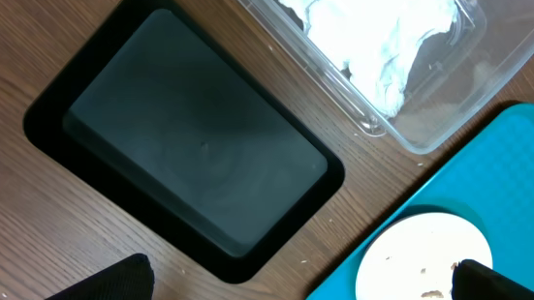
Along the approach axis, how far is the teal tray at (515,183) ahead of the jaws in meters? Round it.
0.29 meters.

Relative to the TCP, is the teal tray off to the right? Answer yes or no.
Yes.

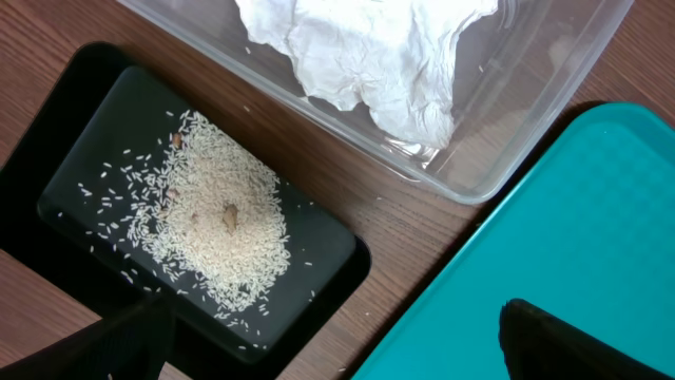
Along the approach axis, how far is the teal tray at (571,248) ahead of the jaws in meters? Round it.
0.18 meters.

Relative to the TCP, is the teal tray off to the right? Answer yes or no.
Yes.

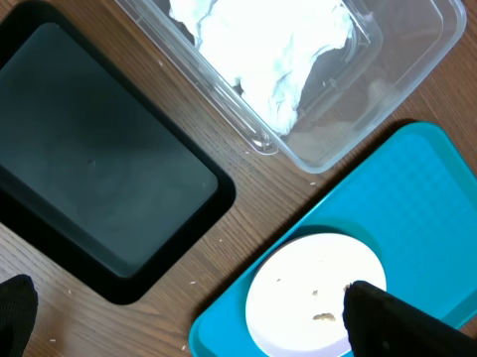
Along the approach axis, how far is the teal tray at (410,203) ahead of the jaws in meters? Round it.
0.29 meters.

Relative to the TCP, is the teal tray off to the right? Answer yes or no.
Yes.

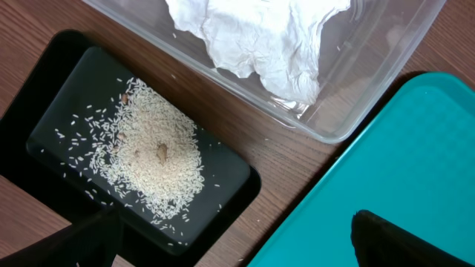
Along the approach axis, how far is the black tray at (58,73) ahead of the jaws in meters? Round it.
0.21 meters.

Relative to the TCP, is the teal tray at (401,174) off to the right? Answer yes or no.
Yes.

